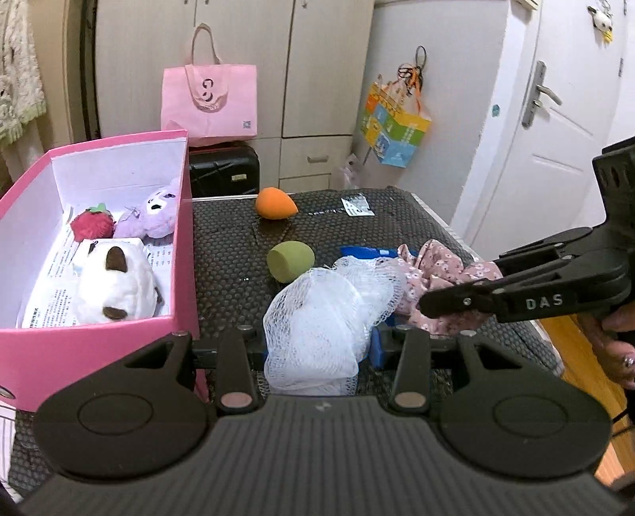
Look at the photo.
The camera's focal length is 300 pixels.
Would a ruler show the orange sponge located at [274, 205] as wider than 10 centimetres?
Nope.
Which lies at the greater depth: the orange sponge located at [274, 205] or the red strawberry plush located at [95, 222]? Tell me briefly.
Looks like the orange sponge.
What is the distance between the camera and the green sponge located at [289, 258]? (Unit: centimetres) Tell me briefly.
Around 27.0 centimetres.
